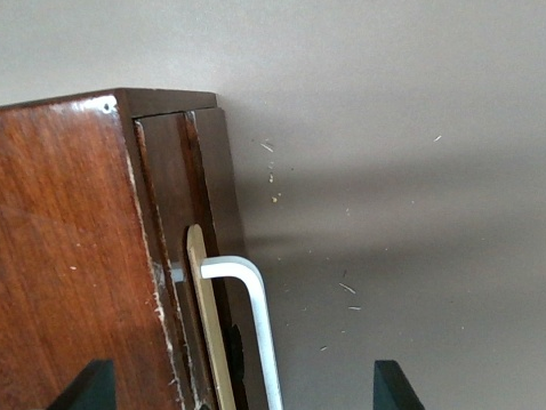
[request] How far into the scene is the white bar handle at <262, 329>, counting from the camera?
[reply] about 0.235 metres
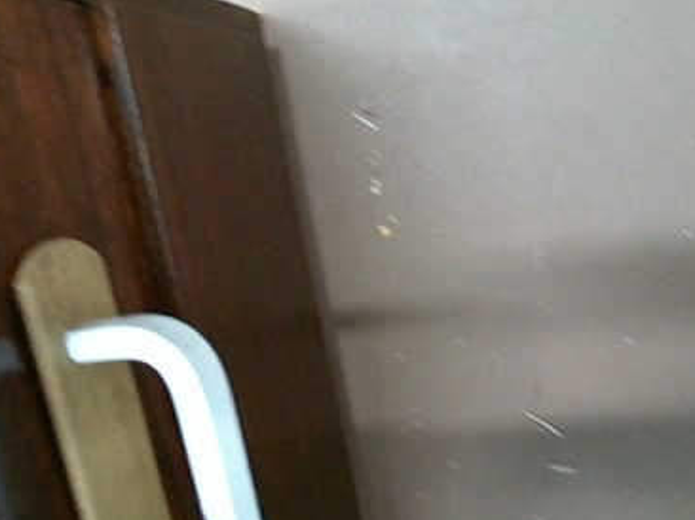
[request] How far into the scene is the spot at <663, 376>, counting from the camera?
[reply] about 0.281 metres
